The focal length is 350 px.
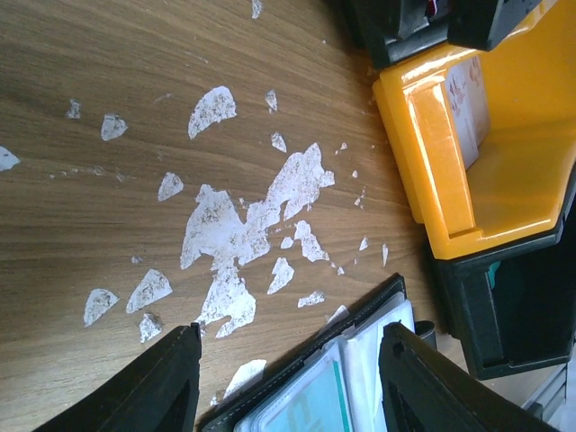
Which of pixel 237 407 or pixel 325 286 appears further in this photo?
pixel 325 286

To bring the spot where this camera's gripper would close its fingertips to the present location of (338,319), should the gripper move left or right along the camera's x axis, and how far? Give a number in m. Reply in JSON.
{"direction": "right", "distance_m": 0.029}

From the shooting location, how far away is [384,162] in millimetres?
223

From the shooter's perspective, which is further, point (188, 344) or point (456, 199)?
point (456, 199)

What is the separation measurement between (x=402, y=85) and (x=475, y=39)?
63 mm

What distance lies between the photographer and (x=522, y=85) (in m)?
0.289

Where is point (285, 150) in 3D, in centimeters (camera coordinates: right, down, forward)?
(0.0, -3.3, 16.8)

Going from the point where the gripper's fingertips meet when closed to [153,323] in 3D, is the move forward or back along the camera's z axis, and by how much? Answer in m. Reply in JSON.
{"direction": "forward", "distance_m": 0.033}

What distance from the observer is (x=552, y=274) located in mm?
310

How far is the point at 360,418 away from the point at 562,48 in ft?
0.991

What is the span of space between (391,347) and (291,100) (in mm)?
122

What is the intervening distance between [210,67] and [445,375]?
13.1 centimetres

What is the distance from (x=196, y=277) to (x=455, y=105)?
21.8 cm

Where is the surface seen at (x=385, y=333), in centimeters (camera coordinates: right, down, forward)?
(2.7, 3.1, 9.6)

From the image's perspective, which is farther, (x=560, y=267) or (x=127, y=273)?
(x=560, y=267)

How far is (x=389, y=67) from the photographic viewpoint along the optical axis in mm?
172

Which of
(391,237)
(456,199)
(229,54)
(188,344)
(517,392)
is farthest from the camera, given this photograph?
(517,392)

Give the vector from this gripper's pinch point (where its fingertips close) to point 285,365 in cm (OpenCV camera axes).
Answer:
(-0.1, 3.7, 7.7)

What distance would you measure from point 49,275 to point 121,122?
0.176 feet

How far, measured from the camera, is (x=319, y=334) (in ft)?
0.618

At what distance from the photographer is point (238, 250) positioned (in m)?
0.152

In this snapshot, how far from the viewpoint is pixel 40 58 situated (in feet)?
0.337

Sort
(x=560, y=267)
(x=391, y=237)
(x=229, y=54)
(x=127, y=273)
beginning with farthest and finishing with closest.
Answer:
(x=560, y=267)
(x=391, y=237)
(x=229, y=54)
(x=127, y=273)

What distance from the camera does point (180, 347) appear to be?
3.27 inches

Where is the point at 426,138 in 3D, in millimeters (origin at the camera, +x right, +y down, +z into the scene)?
(73, -43, 184)

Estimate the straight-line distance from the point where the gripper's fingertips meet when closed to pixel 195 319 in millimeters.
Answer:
58

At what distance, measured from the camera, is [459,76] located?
26.0 cm
